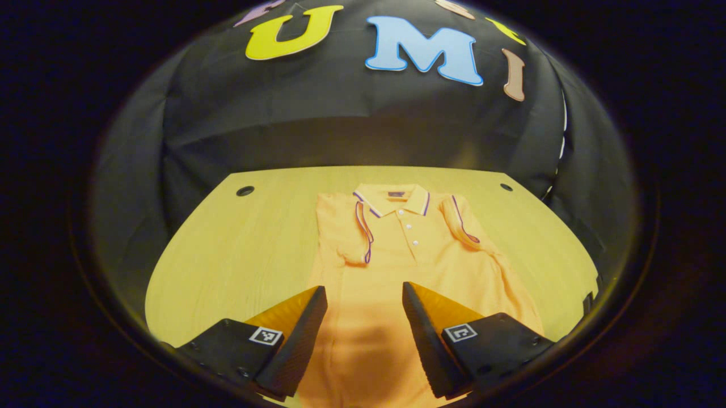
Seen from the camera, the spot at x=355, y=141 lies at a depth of 0.52 meters.
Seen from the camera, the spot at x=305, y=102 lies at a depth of 0.43 meters.
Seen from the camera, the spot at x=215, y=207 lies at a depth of 0.36 meters.
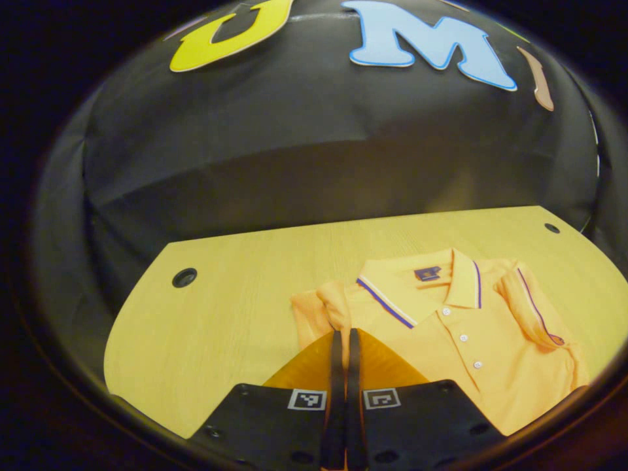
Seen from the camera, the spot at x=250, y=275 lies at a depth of 0.31 meters.
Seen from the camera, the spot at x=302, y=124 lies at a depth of 0.33 meters.
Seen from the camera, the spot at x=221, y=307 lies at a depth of 0.25 meters.
